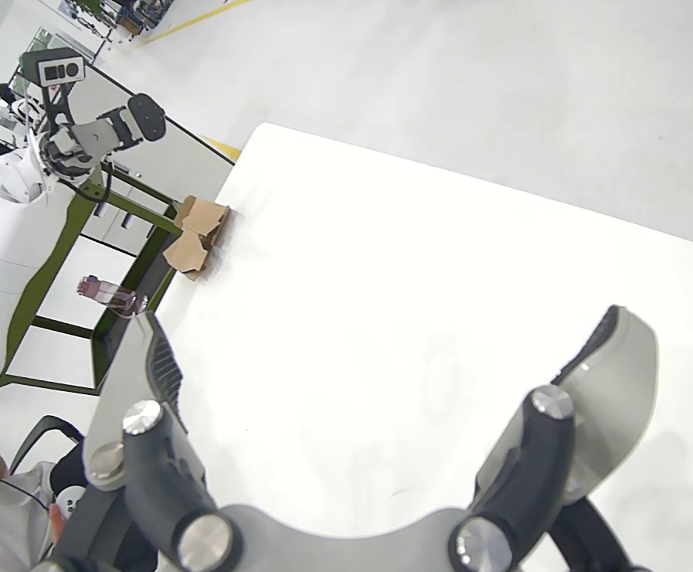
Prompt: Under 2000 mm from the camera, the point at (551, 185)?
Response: Yes.

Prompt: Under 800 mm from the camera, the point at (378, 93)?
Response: No.

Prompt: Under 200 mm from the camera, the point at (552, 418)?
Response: Yes.

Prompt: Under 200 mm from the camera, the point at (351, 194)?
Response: No.

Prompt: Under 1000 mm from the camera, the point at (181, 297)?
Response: Yes.

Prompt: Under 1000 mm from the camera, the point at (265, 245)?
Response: Yes.

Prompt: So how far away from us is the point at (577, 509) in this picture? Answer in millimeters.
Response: 79

